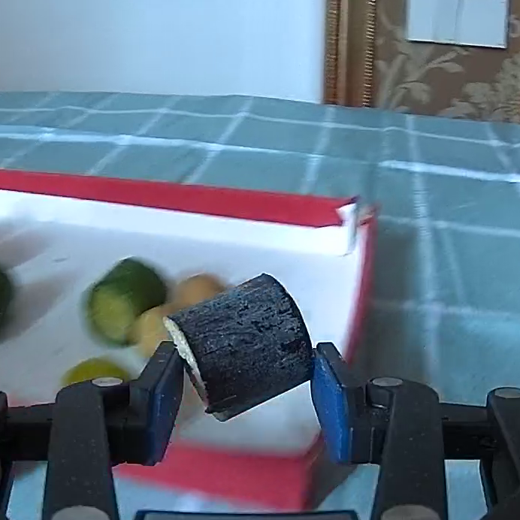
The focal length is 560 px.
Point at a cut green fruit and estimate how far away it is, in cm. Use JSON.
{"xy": [132, 288], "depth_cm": 24.9}
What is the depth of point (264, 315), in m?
0.132
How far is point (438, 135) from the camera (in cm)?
53.8
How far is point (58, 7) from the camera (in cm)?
83.7
